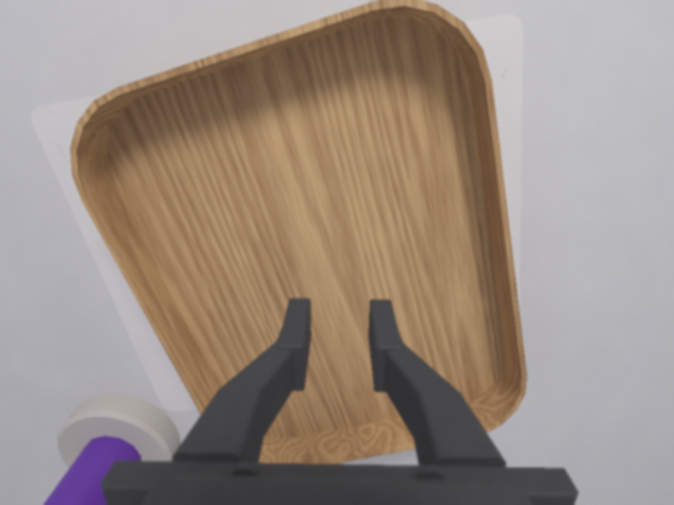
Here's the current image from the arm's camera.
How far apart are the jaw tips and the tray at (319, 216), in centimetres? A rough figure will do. The distance separating the tray at (319, 216) from the fingertips is 11 centimetres.
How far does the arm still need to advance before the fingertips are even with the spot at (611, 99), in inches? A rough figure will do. The remaining forward travel before the fingers are even with the spot at (611, 99) is 4 inches.
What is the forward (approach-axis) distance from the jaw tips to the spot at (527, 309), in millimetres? In the gripper's forward direction, the gap from the tips to the spot at (527, 309) measures 112 millimetres.
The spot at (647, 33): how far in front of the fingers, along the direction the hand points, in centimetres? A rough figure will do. The remaining forward travel before the fingers are even with the spot at (647, 33) is 11 centimetres.
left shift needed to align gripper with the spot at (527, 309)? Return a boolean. false
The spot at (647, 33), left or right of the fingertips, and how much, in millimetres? Laterally, the spot at (647, 33) lies away from the gripper tips by 159 millimetres right.
